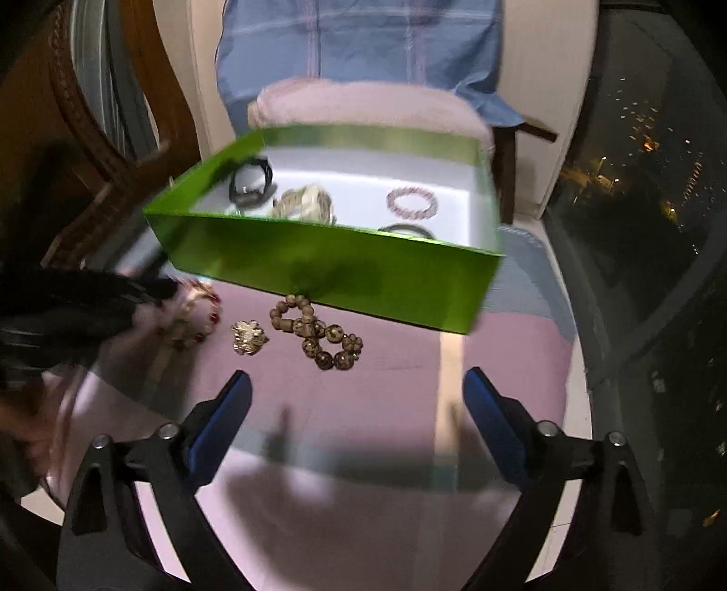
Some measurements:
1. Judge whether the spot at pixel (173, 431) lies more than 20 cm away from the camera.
nope
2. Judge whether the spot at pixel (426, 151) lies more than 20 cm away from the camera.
yep
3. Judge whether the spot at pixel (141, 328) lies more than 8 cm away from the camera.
yep
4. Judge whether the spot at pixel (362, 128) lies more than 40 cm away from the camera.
nope
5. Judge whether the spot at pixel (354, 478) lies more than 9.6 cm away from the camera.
yep
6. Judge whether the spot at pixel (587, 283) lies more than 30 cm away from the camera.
yep
